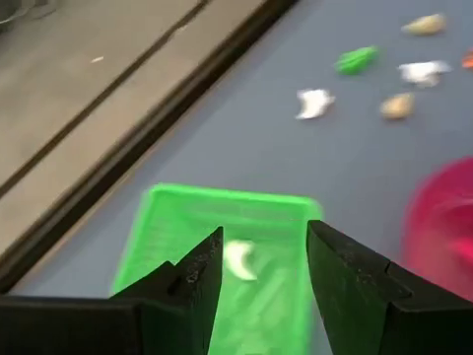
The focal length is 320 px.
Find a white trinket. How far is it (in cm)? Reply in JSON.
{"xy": [240, 258], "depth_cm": 22.6}
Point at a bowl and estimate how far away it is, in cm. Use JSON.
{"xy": [447, 212], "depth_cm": 21.7}
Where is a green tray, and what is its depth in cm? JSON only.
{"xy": [196, 222], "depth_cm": 24.2}
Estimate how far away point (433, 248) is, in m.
0.21
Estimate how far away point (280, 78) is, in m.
0.32
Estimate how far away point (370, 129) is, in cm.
26.8
